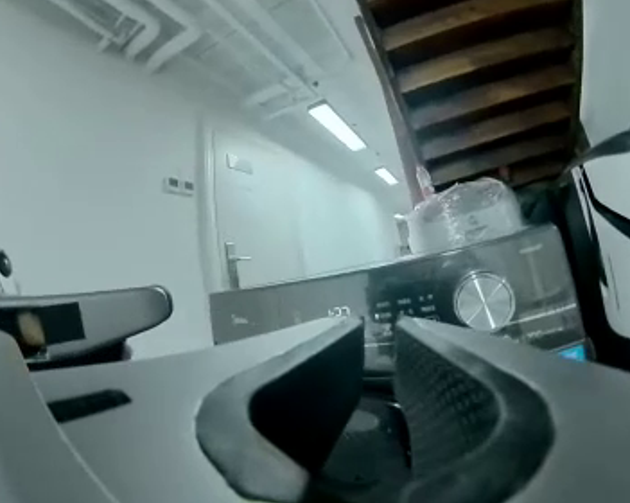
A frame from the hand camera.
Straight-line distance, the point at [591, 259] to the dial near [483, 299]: 122.6 cm.
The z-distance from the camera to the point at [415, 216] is 117.2 cm.
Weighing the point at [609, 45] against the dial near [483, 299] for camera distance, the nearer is the dial near [483, 299].
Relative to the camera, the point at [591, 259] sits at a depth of 86.1 cm.
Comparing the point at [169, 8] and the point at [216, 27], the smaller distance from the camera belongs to the point at [169, 8].
